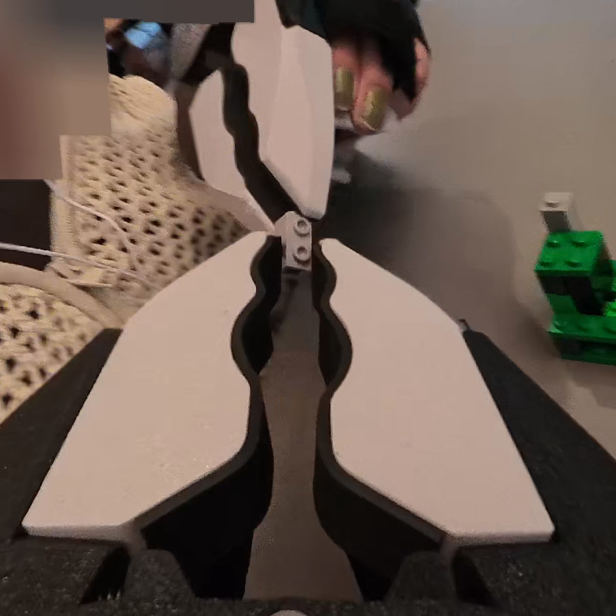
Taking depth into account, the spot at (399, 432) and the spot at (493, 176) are 22.5 centimetres apart.
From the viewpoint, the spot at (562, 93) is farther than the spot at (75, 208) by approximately 6.2 centimetres.
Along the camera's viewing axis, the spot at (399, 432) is 7.7 centimetres out.
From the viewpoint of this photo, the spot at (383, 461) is 7.3 centimetres away.
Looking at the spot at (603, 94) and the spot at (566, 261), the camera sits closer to the spot at (566, 261).
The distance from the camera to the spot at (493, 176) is 26.8 centimetres.
